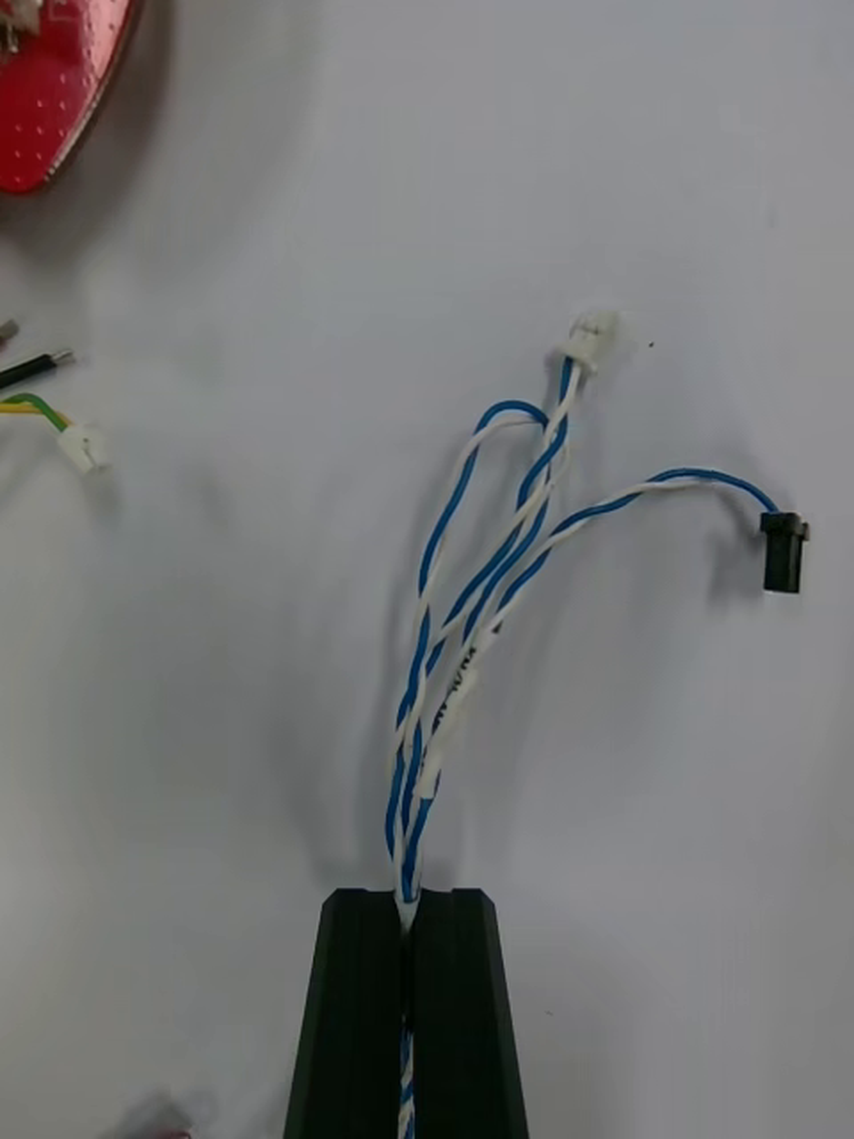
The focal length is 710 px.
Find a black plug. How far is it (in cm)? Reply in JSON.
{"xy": [783, 540], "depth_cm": 9.8}
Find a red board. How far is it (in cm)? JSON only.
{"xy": [52, 89], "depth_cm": 7.3}
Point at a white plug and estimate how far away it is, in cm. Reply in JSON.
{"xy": [88, 449], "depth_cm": 9.5}
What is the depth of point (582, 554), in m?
0.102
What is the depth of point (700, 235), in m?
0.092
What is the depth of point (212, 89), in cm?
8.5
